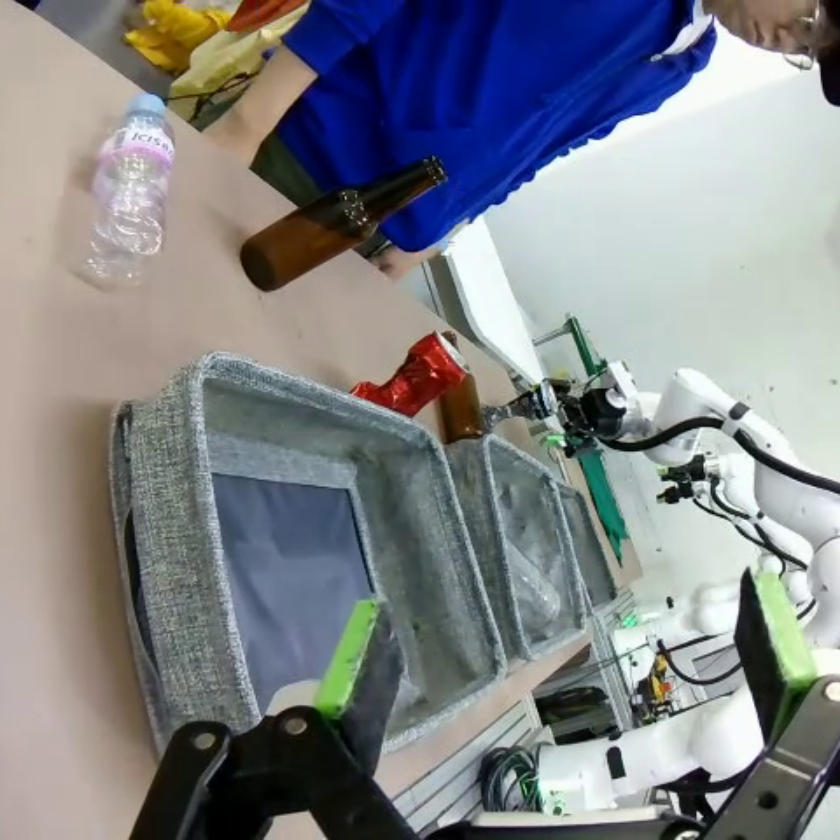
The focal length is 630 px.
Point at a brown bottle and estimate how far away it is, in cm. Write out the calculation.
Pixel: (340, 219)
Opposite edges: (245, 272), (442, 164)
Size in the image = √((442 - 245)² + (272 - 164)²) = 225 px
Real size ≈ 19.6 cm
Depth = focal length · real size / size in the image = 630 · 19.6 / 225 = 54.9 cm
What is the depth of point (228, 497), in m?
0.390
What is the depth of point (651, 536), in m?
3.584
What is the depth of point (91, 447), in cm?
30.9
